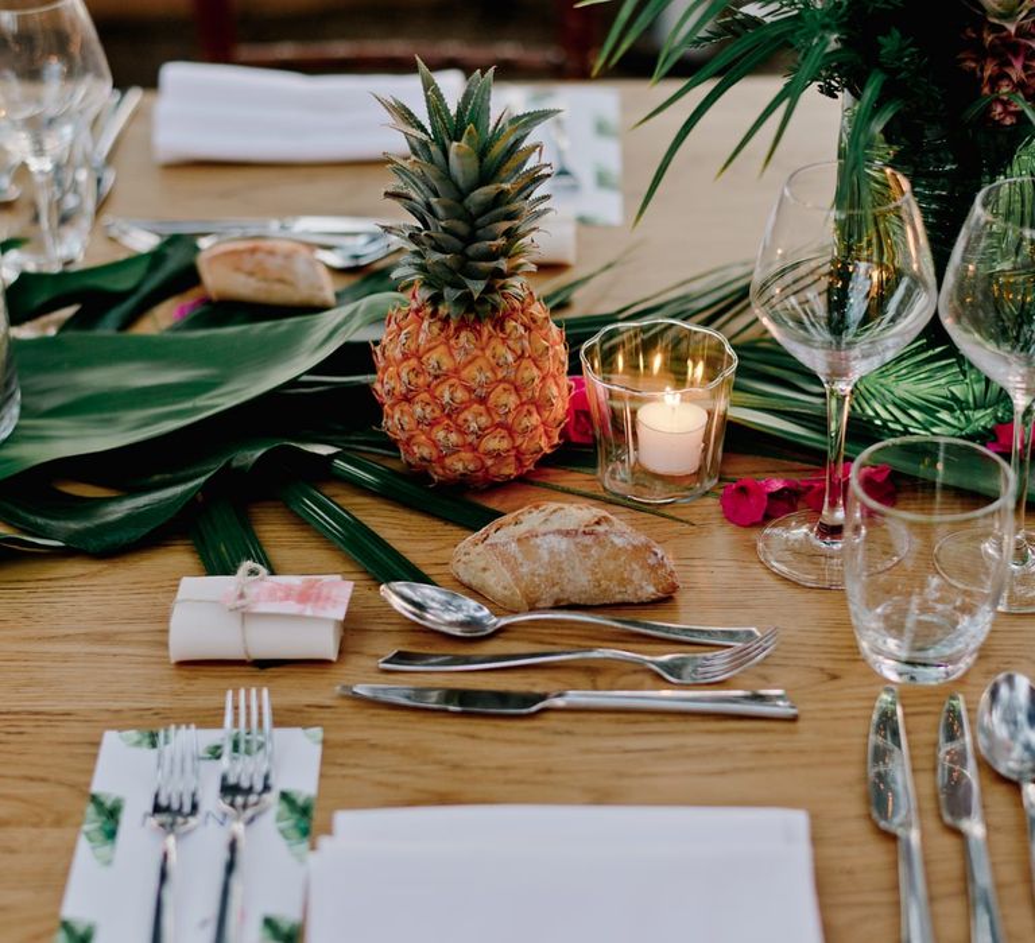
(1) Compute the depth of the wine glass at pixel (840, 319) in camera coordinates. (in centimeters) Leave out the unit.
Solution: 107.6
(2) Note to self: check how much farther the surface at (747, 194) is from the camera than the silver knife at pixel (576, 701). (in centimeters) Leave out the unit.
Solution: 48.3
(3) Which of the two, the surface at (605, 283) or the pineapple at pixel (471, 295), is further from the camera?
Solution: surface at (605, 283)
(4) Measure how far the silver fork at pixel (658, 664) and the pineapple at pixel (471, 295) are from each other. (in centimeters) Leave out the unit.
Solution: 23.4
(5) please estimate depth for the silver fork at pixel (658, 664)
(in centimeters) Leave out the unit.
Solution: 100.6
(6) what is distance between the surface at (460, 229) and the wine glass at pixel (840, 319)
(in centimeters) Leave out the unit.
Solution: 20.3
